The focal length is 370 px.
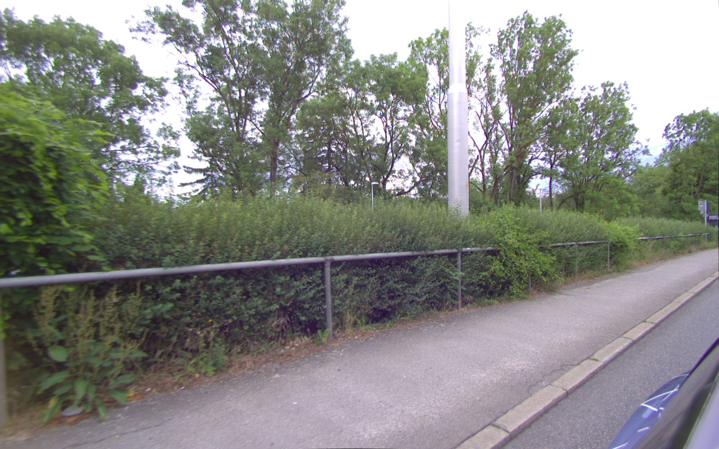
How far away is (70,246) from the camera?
283cm

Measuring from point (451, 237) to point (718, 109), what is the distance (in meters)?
53.0

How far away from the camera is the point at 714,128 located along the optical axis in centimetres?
3938

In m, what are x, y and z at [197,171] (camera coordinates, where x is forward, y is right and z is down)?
(51.92, -22.01, -6.59)

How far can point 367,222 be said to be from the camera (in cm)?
543

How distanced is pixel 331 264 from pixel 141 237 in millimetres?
2002

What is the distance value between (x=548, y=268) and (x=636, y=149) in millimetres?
45856

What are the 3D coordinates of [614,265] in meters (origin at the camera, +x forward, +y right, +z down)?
(11.06, 7.72, 1.29)

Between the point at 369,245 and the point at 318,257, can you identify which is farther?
the point at 369,245

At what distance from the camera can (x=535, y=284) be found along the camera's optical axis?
24.6 ft

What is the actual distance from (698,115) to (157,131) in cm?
5523

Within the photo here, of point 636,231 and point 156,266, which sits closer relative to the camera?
point 156,266

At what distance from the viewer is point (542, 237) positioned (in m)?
7.63

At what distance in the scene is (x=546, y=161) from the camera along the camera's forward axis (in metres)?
39.1

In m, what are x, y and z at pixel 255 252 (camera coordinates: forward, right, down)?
(3.69, -0.99, 0.31)

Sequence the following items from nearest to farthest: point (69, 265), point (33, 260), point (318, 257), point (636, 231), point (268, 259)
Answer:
point (33, 260), point (69, 265), point (268, 259), point (318, 257), point (636, 231)

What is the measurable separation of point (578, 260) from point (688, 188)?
4778cm

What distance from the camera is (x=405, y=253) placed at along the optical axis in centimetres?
494

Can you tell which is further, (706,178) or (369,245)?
(706,178)

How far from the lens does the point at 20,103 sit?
304 cm

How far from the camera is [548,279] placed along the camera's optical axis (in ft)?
26.0

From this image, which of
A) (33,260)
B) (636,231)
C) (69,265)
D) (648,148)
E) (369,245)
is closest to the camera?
(33,260)

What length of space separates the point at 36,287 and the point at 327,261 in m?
2.46
